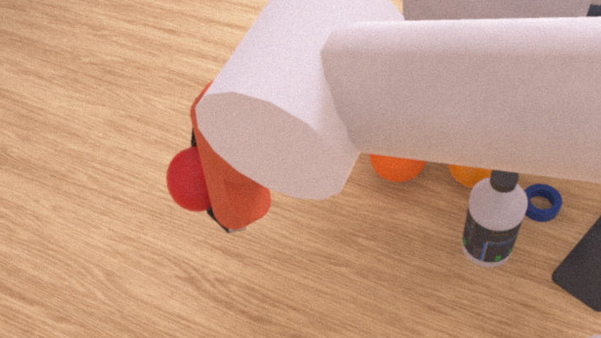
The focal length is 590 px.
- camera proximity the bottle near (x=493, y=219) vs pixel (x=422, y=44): pixel (x=422, y=44)
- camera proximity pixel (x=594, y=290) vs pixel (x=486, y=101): pixel (x=486, y=101)
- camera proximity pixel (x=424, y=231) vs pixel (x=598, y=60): pixel (x=598, y=60)
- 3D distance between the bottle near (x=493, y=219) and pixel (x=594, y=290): 182 millimetres
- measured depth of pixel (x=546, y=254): 795 millimetres
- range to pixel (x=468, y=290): 783 millimetres
